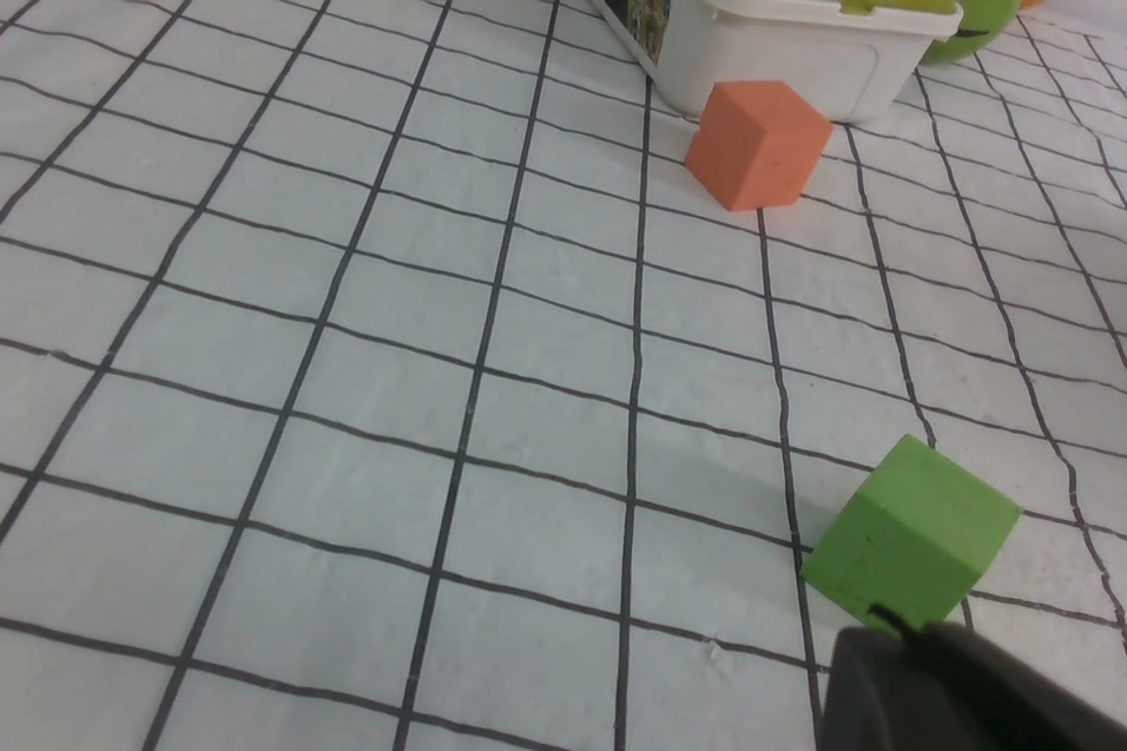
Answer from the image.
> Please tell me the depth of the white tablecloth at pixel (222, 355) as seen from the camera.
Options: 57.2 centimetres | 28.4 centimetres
28.4 centimetres
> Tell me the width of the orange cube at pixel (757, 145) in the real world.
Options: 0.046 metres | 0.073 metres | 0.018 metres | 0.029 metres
0.046 metres
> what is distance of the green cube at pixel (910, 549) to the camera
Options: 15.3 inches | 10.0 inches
10.0 inches
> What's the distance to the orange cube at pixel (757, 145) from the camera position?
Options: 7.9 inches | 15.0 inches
15.0 inches
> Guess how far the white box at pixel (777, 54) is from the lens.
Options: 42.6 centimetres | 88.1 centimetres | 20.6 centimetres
42.6 centimetres
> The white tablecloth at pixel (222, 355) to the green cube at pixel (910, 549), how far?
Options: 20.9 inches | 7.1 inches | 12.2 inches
7.1 inches
